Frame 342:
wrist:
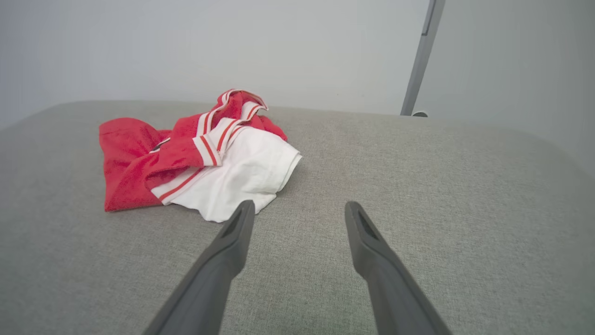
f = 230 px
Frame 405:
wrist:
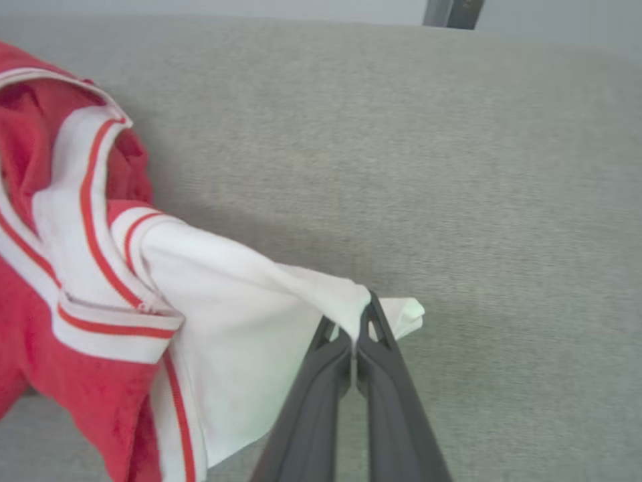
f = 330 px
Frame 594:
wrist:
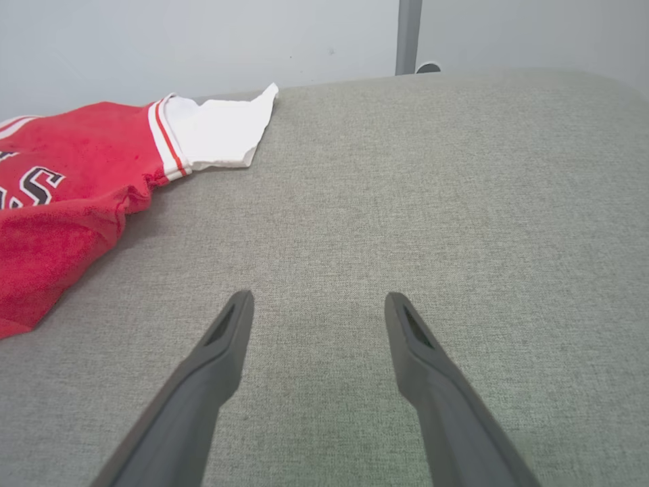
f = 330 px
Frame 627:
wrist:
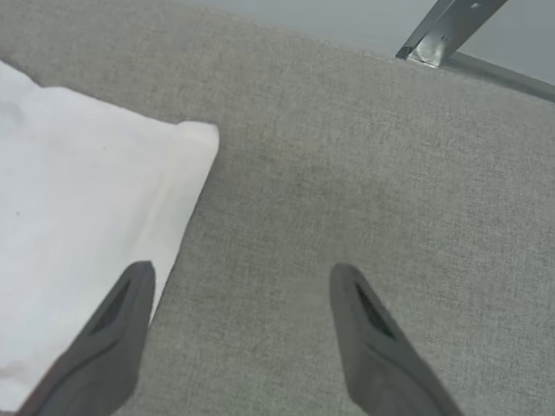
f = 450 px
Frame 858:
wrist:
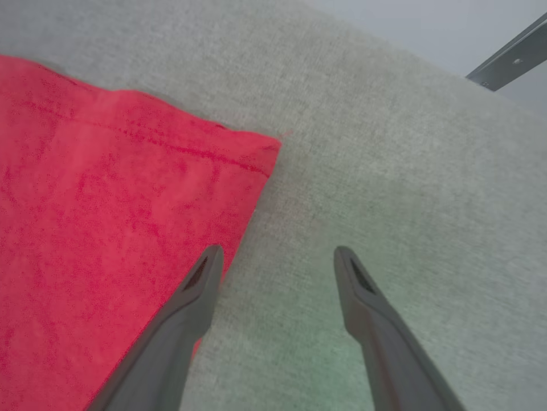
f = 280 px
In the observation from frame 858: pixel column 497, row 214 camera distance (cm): 15.7
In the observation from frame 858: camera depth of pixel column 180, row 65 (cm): 14.7
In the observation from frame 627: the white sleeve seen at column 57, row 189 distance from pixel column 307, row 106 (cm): 13.0
